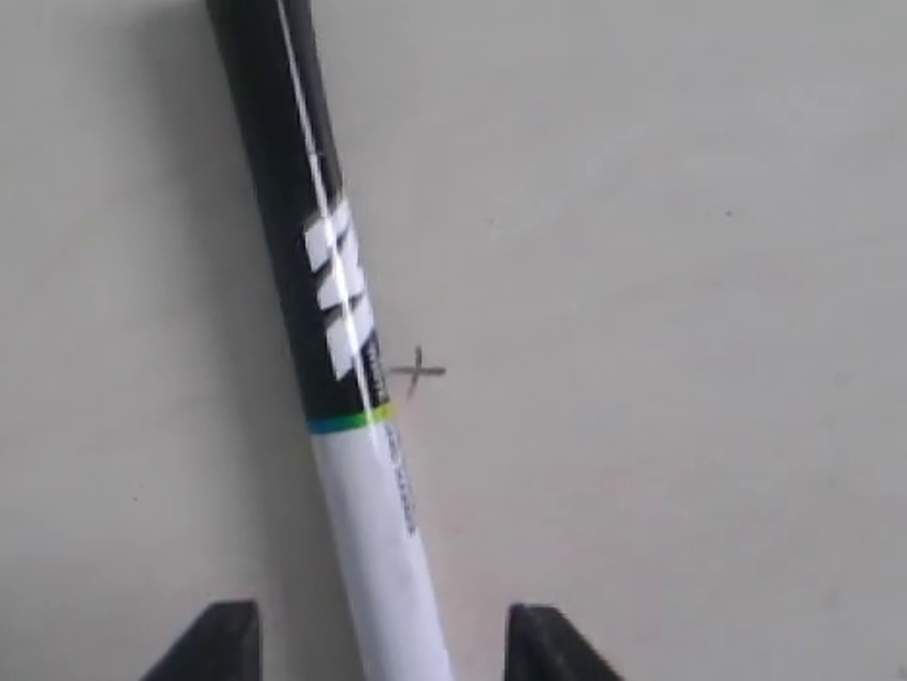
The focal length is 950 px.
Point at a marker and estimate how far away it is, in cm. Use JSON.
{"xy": [265, 39], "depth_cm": 14.4}
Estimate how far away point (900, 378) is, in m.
0.163
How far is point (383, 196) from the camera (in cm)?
16.2
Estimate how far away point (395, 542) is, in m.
0.160
